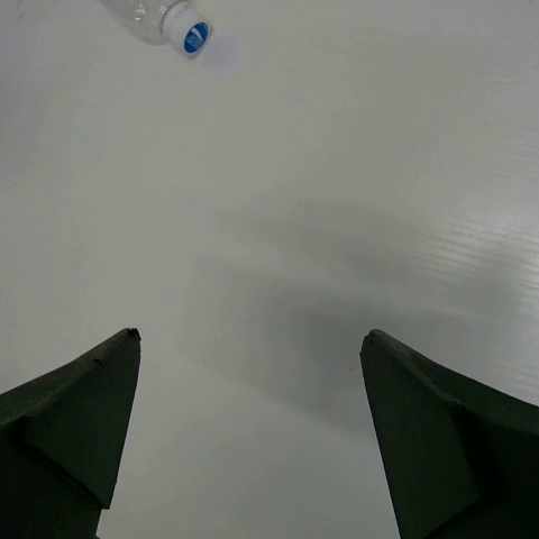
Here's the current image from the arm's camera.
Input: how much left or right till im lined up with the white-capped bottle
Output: 7.8 centimetres to the left
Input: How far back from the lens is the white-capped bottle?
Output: 36.1 centimetres
